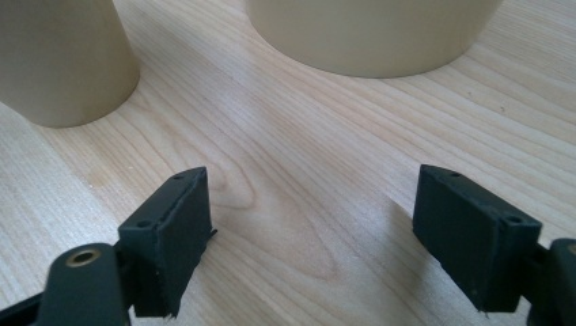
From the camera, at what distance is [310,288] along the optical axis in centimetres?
9.4

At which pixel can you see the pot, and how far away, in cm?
[370,34], 12.0 cm

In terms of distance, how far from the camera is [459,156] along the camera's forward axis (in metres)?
0.12

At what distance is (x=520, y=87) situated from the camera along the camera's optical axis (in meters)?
0.14

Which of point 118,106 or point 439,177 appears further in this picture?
point 118,106

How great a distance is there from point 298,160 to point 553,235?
94mm

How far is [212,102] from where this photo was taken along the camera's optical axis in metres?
0.13

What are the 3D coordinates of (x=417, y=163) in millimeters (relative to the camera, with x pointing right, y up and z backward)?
(52, 0, -117)

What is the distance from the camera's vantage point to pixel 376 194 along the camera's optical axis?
0.11 m

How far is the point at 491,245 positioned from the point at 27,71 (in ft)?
0.47

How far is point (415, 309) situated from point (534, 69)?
13.1 centimetres

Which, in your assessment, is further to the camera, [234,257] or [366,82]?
[366,82]

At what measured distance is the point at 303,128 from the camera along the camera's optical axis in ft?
0.41

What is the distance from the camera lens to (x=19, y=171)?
0.12 meters

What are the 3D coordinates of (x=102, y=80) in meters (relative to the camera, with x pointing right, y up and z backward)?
(-0.074, 0.033, -0.118)

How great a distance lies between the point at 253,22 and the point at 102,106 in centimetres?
8.5

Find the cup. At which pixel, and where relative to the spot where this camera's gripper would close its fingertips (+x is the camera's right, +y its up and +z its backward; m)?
(61, 57), offset (-0.087, 0.043, 0.011)

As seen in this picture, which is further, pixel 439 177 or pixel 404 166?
pixel 404 166

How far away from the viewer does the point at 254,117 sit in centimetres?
12.8
